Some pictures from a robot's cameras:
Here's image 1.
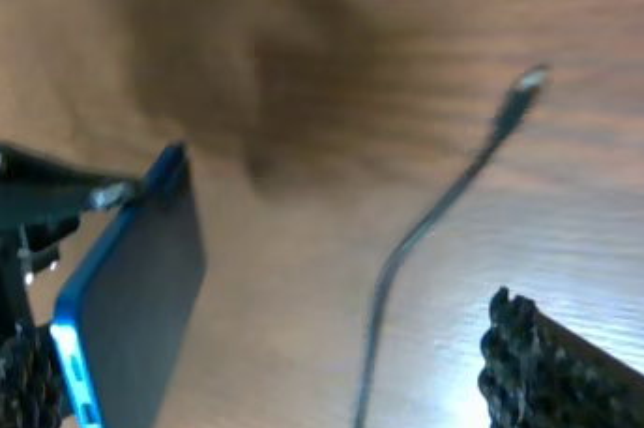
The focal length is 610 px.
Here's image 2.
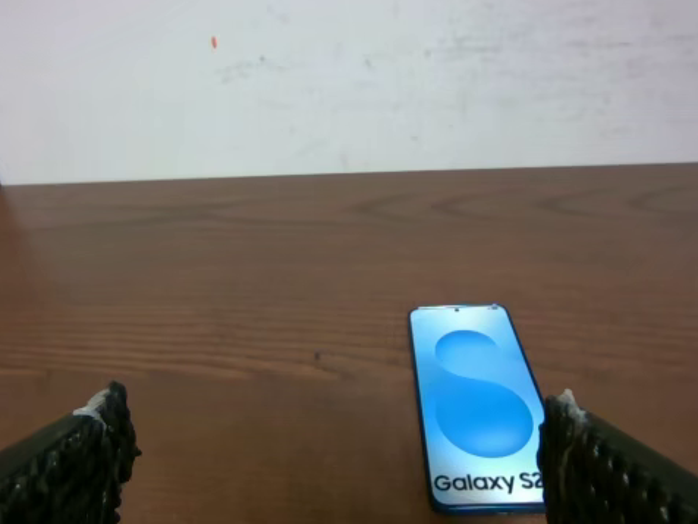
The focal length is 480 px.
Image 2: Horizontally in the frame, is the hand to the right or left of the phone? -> left
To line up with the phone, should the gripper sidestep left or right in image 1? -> left
